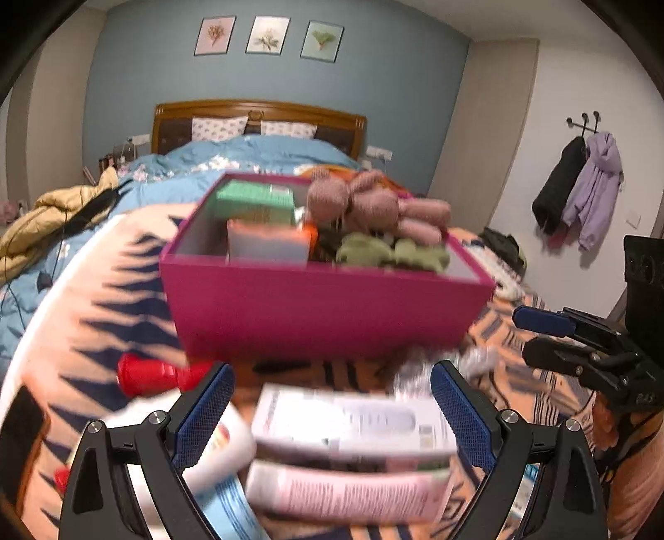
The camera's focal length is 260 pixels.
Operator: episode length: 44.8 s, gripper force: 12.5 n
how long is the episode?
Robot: 44.8 s
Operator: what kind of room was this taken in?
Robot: a bedroom
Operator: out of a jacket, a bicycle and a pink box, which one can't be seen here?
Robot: bicycle
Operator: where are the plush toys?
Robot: the plush toys are in the pink box.
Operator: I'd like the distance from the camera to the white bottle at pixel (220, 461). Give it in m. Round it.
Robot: 0.12m.
